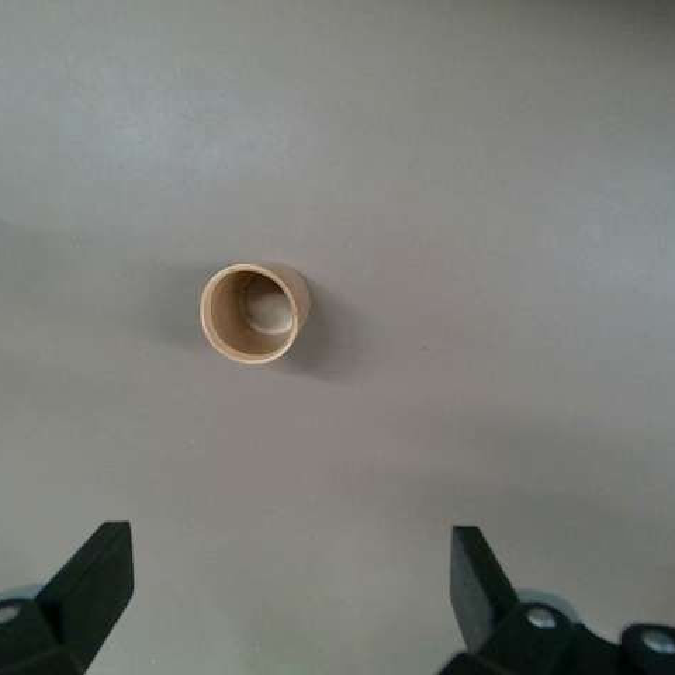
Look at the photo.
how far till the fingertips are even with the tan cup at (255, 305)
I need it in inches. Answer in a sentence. The forward distance from the fingertips along the tool axis to the tan cup at (255, 305) is 15.7 inches.
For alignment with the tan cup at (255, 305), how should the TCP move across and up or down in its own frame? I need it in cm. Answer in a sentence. In the tool frame, pointing the fingers straight at the tan cup at (255, 305) calls for a shift of 6.4 centimeters left and 4.8 centimeters up.
